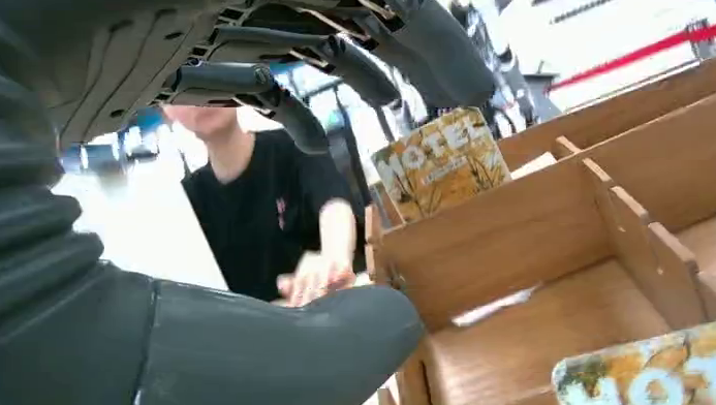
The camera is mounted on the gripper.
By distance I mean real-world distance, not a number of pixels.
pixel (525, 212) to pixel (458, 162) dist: 1.5 in
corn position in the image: no corn in this image
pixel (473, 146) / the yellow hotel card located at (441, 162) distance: 0.6 in
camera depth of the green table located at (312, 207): not in this picture
